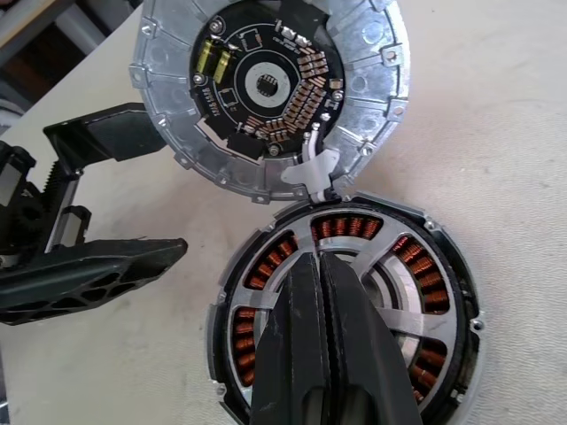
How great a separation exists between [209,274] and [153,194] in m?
0.10

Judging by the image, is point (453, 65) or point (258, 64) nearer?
point (258, 64)

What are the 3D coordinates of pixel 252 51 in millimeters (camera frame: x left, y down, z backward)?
(9, -51, -112)

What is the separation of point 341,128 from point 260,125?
0.096 ft

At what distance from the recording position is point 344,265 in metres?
0.09

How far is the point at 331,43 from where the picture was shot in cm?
10.3

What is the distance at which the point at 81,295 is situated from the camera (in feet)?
0.42

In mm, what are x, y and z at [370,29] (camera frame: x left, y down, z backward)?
(-25, -51, -97)

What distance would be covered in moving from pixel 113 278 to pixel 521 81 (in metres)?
0.19

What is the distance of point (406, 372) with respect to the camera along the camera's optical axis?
0.205 feet

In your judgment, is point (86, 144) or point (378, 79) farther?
point (86, 144)

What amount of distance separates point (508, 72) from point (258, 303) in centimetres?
15.0

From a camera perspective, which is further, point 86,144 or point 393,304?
point 86,144

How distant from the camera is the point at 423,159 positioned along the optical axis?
0.15m

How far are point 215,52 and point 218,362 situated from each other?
103 mm

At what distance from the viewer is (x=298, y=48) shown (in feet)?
0.35

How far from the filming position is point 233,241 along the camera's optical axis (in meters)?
0.18

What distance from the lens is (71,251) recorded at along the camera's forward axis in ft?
0.41

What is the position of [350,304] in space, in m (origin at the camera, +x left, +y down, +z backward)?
(-0.015, 0.020, -0.073)

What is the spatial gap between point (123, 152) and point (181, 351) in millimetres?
101

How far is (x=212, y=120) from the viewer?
126 mm
